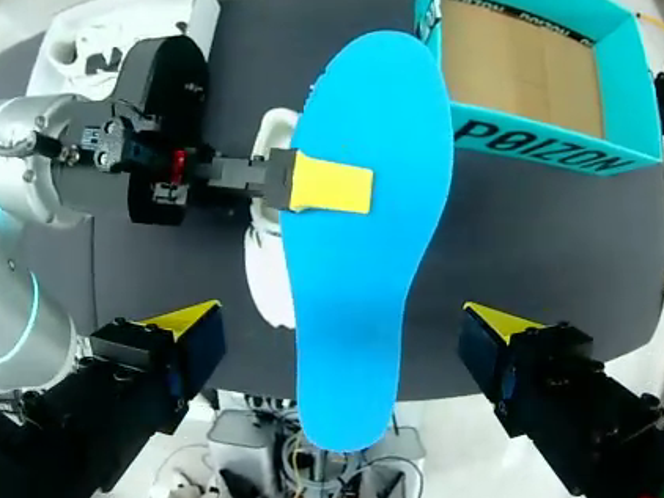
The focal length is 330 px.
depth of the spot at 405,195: 0.165 metres
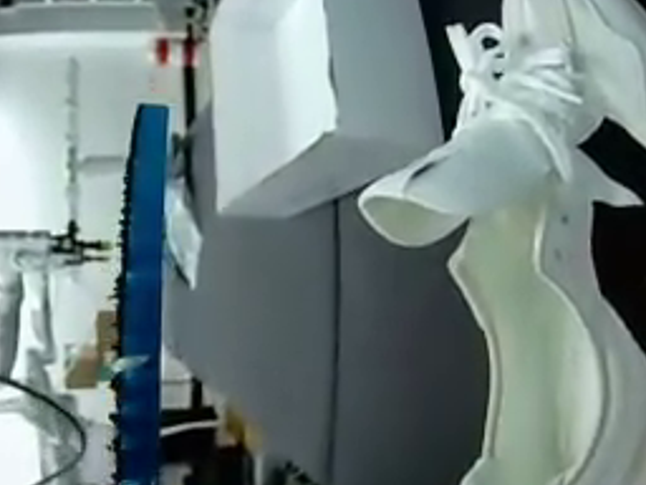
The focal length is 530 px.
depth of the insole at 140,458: 0.077 metres
